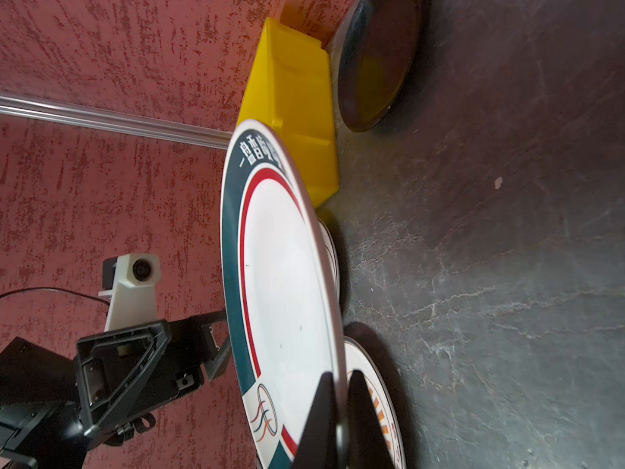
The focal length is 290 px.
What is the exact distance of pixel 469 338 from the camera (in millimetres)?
204

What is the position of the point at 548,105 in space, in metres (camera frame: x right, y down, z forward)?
(0.139, -0.071, 0.156)

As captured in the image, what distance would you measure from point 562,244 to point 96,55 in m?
0.708

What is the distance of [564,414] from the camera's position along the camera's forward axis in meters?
0.148

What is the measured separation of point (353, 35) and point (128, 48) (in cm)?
40.9

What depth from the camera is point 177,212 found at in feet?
2.533

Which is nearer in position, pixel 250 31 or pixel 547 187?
pixel 547 187

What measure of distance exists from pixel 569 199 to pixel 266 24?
0.410 m

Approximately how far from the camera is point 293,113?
379mm

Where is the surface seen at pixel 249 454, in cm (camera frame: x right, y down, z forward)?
(-15.5, 51.9, 76.6)

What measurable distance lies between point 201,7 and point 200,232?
1.595 feet

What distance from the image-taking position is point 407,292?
266 millimetres

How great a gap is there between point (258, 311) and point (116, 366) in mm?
132

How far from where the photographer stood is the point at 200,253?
78.1 cm

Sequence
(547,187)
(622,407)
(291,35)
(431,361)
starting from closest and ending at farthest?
(622,407)
(547,187)
(431,361)
(291,35)

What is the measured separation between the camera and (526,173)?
0.550 feet

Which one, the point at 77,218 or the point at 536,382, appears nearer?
the point at 536,382

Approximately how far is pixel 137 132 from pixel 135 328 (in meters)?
0.664

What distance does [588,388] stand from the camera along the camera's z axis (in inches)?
5.46

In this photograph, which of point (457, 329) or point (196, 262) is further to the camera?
point (196, 262)

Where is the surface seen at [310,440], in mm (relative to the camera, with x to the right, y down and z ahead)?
(0, 45, 70)

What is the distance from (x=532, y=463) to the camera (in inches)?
6.42

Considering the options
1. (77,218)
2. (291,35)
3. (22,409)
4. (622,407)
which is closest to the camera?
(622,407)
